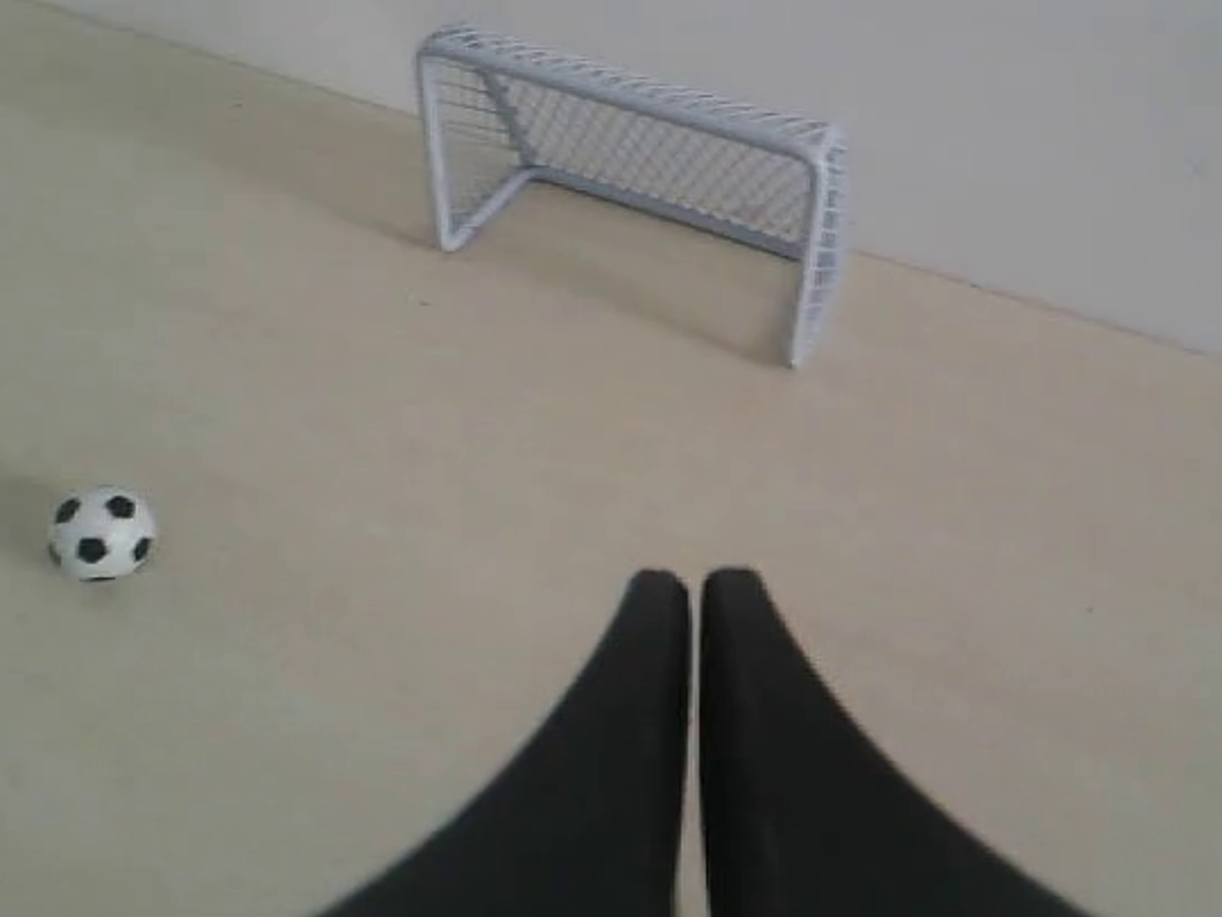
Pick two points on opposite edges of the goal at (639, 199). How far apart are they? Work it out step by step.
Actual size ≈ 21.0 cm
Edge pixels: (426, 142), (841, 253)
Size in the image = √((841 - 426)² + (253 - 142)²) = 430 px
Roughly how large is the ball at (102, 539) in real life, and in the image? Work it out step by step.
Actual size ≈ 3.4 cm
Edge pixels: (102, 487), (102, 580)
Size in the image = 580 - 487 = 93 px
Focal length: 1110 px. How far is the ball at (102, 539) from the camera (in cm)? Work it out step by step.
Depth = focal length · actual size / size in the image = 1110 · 3.4 / 93 = 40.6 cm
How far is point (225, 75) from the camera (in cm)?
71.2
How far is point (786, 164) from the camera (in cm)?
55.5
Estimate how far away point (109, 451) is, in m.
0.475
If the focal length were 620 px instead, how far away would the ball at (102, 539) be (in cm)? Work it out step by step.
Depth = focal length · actual size / size in the image = 620 · 3.4 / 93 = 22.7 cm
